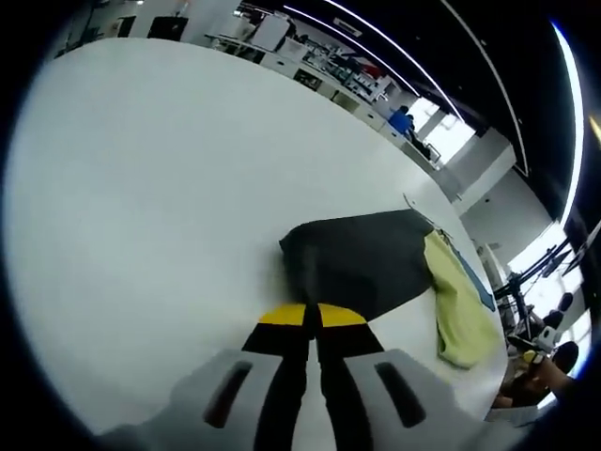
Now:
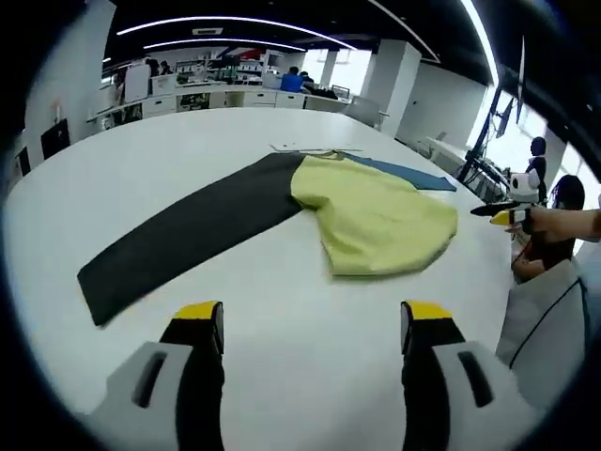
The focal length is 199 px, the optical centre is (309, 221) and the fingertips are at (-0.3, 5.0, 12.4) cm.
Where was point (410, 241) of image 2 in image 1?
[474, 348]
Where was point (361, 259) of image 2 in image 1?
[456, 352]
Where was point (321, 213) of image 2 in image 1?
[443, 299]
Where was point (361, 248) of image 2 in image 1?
[458, 343]
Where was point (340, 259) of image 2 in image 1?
[449, 347]
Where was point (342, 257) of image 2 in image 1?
[450, 346]
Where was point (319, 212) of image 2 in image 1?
[441, 296]
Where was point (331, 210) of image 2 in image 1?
[453, 303]
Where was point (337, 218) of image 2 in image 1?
[454, 311]
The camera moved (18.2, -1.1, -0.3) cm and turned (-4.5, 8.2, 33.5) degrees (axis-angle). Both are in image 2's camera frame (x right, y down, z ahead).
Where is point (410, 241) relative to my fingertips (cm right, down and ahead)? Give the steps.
Match in image 1: (474, 348)
Lens distortion: too large to triangulate
Depth by eye ≈ 26.5 cm
Right of the camera ≈ 14.9 cm
Down from the camera ≈ 2.9 cm
From the fingertips = (right, down, depth) - fingertips = (14.9, 2.9, 26.5) - (-0.3, 5.0, 12.4) = (15.2, -2.1, 14.1) cm
Between the fingers? no
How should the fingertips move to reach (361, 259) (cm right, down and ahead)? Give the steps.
Match in image 1: (456, 352)
Lens distortion: too large to triangulate
Depth by eye ≈ 21.3 cm
Right of the camera ≈ 5.7 cm
Down from the camera ≈ 4.3 cm
From the fingertips = (right, down, depth) - fingertips = (5.7, 4.3, 21.3) - (-0.3, 5.0, 12.4) = (6.0, -0.7, 8.9) cm
Between the fingers? no
